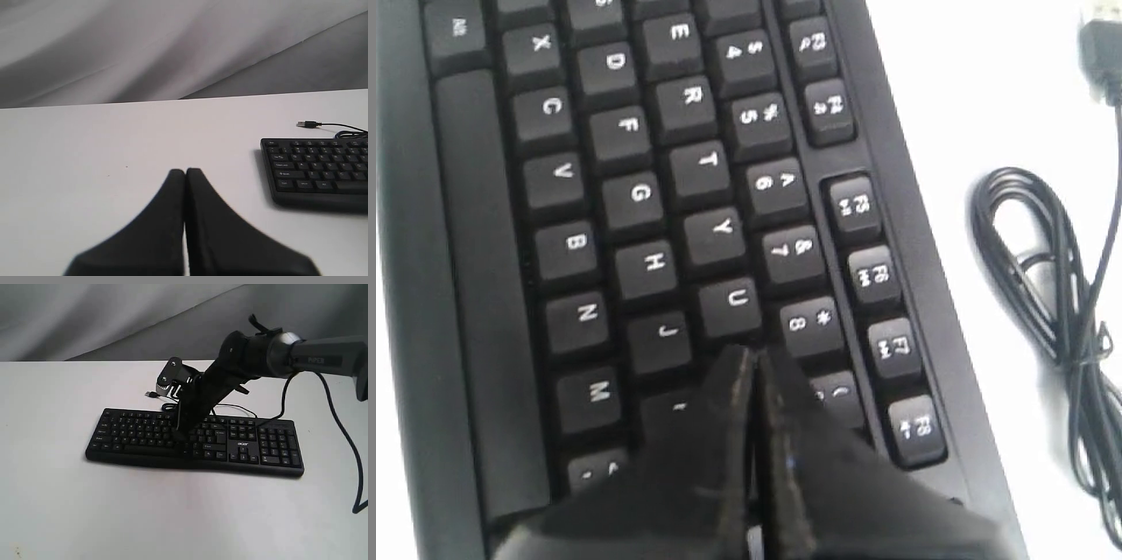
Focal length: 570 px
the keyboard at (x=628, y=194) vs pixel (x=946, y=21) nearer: the keyboard at (x=628, y=194)
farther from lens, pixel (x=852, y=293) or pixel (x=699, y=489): pixel (x=852, y=293)
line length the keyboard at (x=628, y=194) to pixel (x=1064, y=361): 5.1 inches
